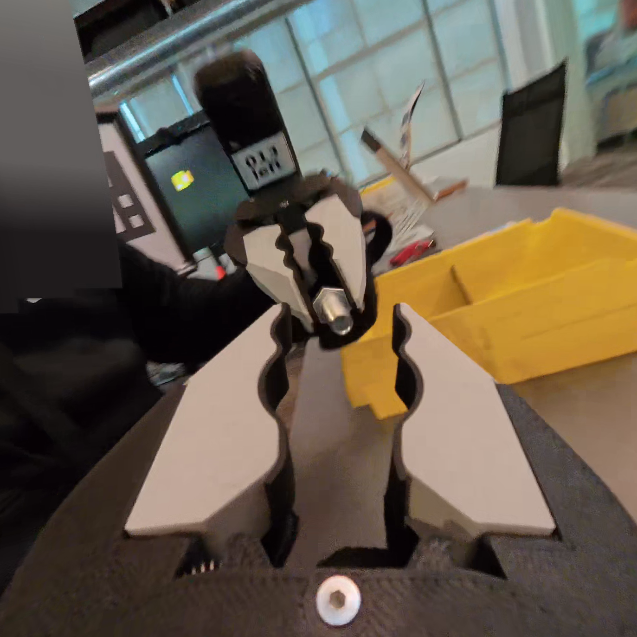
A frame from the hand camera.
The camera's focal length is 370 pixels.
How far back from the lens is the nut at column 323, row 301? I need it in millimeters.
173 mm
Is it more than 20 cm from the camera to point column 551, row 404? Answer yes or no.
yes
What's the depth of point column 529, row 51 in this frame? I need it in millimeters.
4408 mm
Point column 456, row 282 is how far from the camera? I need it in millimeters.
517 mm
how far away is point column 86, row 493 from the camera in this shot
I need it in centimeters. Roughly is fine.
7 cm
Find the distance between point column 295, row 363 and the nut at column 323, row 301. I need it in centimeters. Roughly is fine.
235 cm
